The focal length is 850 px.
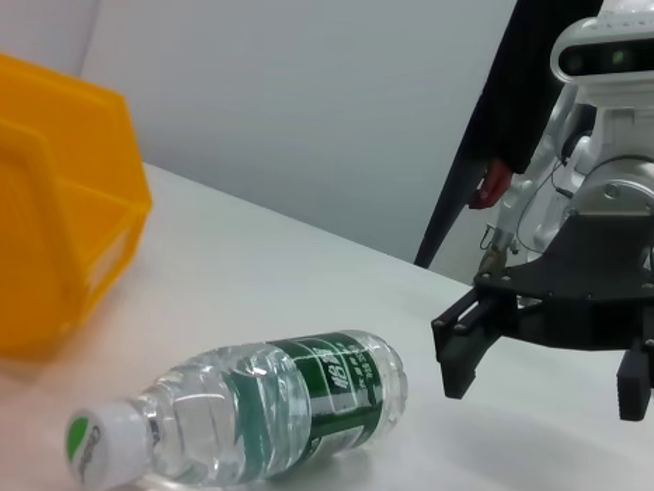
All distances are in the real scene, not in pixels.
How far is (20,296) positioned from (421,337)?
317 mm

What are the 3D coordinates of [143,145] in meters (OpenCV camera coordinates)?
(-0.188, -0.103, 0.879)

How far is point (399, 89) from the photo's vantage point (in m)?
0.859

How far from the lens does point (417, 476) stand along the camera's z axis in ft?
1.483

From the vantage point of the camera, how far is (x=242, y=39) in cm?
84.3

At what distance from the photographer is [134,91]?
862 millimetres

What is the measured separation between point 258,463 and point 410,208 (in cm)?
56.5

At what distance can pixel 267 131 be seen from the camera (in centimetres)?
87.4

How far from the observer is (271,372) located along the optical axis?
1.245ft

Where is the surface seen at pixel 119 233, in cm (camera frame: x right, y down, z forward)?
(-11.3, -0.7, 46.9)

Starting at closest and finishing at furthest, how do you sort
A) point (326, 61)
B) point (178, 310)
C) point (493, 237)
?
point (178, 310) → point (326, 61) → point (493, 237)

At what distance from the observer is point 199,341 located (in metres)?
0.514

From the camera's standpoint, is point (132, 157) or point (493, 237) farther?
point (493, 237)

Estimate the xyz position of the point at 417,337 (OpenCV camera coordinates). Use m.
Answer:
(0.067, 0.068, 0.634)

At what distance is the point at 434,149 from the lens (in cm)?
88.3

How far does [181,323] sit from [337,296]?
0.161 metres

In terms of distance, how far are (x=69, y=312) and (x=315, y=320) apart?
0.726 feet

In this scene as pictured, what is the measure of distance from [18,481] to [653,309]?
270 millimetres

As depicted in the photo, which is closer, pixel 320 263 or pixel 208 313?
pixel 208 313

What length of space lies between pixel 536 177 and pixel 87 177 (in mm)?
1882

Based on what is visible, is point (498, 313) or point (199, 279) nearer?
point (498, 313)

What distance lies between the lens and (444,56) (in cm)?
84.9

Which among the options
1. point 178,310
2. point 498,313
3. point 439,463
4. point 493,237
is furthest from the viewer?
point 493,237
